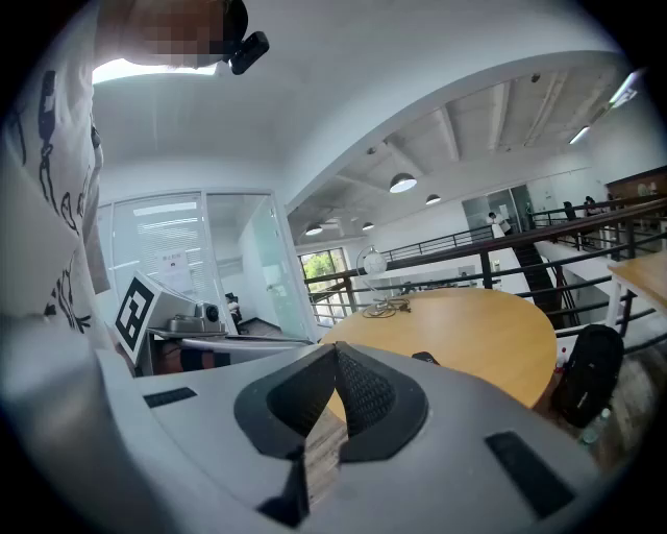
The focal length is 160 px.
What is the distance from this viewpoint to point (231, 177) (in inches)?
67.07

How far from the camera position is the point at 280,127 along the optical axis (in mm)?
1976

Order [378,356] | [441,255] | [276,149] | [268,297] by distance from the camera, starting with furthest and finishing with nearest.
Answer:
1. [268,297]
2. [276,149]
3. [441,255]
4. [378,356]

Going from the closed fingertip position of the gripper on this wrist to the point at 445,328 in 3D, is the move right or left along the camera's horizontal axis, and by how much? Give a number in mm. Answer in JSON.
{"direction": "right", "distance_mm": 456}

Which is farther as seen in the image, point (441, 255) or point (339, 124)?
point (339, 124)

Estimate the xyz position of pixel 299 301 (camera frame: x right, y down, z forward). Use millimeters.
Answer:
(-489, 508, 2127)

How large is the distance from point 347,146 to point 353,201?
14.620 ft

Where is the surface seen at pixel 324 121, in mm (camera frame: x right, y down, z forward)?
(-120, -1695, 1470)

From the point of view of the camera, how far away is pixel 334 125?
4.578ft

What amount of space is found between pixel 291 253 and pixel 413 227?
533.5 cm

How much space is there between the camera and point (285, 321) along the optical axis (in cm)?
255.9

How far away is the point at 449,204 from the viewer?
4.96 meters

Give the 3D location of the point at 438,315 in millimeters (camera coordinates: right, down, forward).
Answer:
(493, 239, 655)

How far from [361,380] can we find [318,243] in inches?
225.90

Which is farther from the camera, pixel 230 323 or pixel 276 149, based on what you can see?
pixel 276 149

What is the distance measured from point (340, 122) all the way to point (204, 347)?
79.32 inches

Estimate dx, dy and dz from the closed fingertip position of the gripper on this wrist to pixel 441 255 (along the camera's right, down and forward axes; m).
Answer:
(0.816, -0.132, 0.956)

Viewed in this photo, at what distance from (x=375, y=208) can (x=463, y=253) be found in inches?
220.33

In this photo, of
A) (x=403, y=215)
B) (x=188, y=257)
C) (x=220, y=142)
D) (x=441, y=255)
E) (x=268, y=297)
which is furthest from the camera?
(x=403, y=215)

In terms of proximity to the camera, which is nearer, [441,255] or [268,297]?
[441,255]

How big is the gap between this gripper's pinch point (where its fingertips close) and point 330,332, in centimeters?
79.7

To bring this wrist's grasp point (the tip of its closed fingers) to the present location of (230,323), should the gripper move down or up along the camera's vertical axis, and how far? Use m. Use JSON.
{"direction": "down", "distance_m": 0.586}

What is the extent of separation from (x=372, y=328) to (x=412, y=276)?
17.856 feet

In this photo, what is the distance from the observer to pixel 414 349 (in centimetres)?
48.9

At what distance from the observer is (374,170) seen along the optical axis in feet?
13.57

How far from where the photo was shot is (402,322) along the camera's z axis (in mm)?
713

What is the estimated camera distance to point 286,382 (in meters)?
0.06
